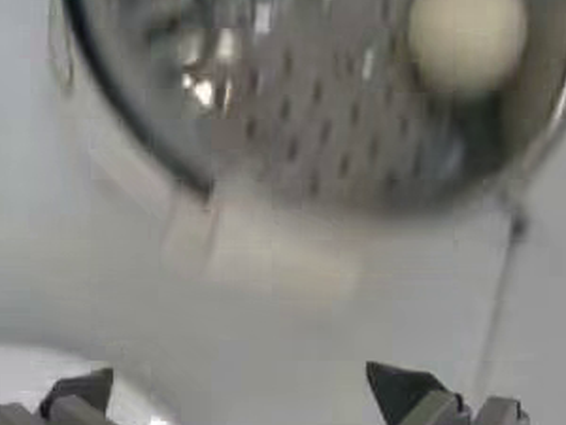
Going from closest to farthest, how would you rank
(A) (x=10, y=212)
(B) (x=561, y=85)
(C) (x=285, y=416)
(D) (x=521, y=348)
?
(B) (x=561, y=85) < (A) (x=10, y=212) < (C) (x=285, y=416) < (D) (x=521, y=348)

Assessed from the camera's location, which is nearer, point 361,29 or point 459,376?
point 361,29

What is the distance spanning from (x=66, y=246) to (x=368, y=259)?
9.99 inches

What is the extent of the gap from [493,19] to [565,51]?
45 millimetres

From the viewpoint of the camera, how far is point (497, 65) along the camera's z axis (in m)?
0.369

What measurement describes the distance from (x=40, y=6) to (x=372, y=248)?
1.078ft

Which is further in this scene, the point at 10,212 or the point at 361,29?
the point at 10,212

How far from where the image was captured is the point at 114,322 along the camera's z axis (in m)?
0.444

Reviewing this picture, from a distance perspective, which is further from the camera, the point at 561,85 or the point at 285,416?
the point at 285,416

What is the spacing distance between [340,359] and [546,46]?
0.282m

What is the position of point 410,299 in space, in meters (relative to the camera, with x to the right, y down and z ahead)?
(0.110, 0.077, 0.558)

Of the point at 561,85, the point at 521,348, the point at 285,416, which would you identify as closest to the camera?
the point at 561,85

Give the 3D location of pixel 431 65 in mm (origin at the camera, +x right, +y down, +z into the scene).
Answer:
(83, -84, 371)

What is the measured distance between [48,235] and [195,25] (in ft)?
0.629

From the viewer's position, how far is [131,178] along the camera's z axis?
1.507ft

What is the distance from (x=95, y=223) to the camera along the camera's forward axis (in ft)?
1.458

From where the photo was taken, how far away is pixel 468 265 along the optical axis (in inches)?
23.19

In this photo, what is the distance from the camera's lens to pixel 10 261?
41.6 centimetres

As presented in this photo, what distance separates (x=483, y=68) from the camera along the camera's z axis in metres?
0.368

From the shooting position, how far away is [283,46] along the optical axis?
1.151ft

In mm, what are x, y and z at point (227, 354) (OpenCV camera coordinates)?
(-45, 110, 480)

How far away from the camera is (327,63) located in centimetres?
35.8

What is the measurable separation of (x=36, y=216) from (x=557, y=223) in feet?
1.507
